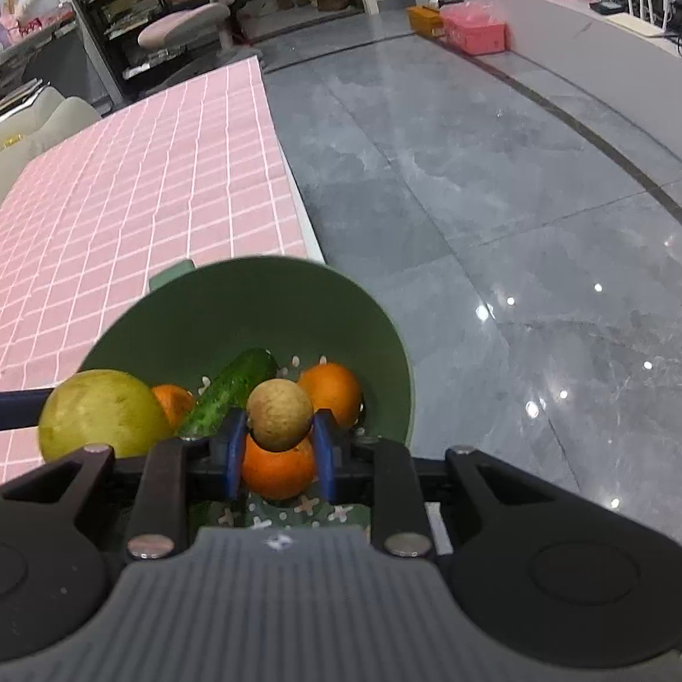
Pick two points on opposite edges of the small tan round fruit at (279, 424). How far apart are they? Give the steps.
True span ~ 2.4 cm
Edge pixels: (279, 379), (279, 451)
Span in pixels = 451 - 379 = 72 px
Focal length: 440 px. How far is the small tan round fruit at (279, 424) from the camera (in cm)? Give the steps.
Depth = focal length * true span / span in pixels = 440 * 2.4 / 72 = 14.7 cm
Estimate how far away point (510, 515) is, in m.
0.061
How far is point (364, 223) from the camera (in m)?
1.019
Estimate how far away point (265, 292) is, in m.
0.270
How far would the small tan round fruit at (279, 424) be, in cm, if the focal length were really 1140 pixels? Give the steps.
Depth = focal length * true span / span in pixels = 1140 * 2.4 / 72 = 38.0 cm
